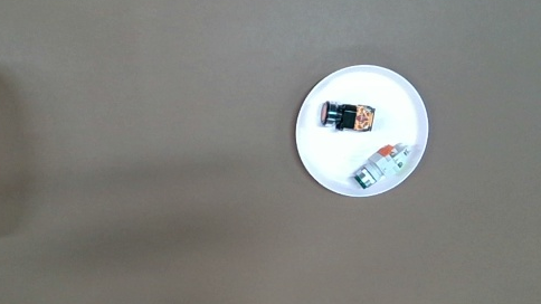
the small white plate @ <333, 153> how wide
18.5 cm
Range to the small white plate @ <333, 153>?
62.4 cm
